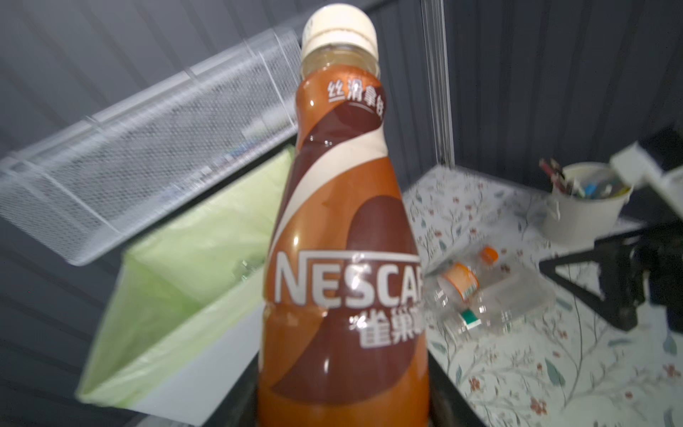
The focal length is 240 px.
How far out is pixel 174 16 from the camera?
1.120 ft

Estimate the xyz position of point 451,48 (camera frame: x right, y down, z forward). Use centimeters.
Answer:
(27.0, -38.0, 58.9)

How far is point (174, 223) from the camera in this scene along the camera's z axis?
0.356 meters

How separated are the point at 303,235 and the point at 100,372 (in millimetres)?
274

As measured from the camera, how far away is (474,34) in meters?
0.529

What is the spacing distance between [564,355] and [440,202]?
0.372 meters

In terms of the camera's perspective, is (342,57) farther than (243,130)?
No

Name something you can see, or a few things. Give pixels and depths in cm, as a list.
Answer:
- brown bottle (343, 228): 6.2 cm

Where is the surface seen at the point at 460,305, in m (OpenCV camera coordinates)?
(0.202, 0.146, 0.410)

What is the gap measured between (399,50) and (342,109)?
595mm

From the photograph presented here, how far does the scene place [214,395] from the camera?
25.6 cm

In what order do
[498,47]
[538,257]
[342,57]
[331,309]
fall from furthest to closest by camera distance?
1. [498,47]
2. [538,257]
3. [342,57]
4. [331,309]

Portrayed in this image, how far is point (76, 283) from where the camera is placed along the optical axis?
0.400 m

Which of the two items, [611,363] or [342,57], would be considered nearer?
[342,57]

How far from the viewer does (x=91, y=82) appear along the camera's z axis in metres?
0.324

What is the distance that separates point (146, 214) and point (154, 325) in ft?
0.423

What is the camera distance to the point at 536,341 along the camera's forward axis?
1.213 feet

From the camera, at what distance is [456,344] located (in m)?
0.401
